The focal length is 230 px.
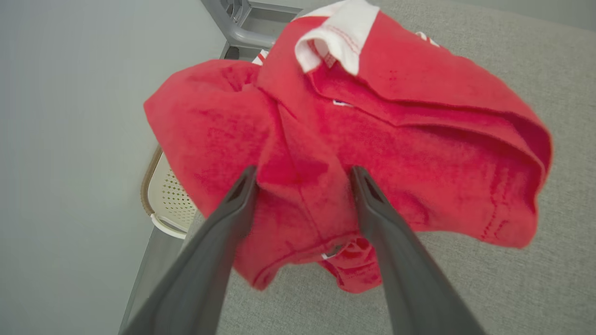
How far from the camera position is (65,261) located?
36.8 centimetres

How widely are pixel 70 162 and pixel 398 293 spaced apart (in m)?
0.494

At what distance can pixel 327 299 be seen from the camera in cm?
17.5

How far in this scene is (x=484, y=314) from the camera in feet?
0.492

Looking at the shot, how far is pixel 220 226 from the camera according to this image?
0.240ft

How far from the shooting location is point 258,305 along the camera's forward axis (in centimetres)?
18.7

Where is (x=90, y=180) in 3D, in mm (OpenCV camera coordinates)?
(-369, 35, 390)

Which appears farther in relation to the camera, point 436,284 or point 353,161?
point 353,161

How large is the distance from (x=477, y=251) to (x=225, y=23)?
0.748 m

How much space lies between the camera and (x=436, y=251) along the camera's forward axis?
166 millimetres

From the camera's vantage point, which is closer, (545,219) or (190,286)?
(190,286)

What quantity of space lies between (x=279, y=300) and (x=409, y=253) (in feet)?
0.507

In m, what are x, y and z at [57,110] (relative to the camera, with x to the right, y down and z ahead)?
(-0.360, -0.076, 0.323)

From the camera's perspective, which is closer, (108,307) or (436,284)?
(436,284)

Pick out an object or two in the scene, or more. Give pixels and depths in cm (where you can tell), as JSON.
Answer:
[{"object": "cream perforated basket", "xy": [170, 205], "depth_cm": 51.6}, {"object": "white collar", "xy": [335, 42]}, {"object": "grey metal post", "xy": [237, 32], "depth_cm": 67.1}, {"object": "grey cloth-covered tabletop", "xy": [535, 289], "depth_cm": 14.6}, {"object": "pale wall", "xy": [70, 140], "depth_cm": 34.8}, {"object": "red garment", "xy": [419, 140]}]

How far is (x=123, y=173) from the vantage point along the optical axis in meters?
0.447

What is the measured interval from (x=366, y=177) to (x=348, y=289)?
107 mm

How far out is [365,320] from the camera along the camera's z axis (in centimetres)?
16.6
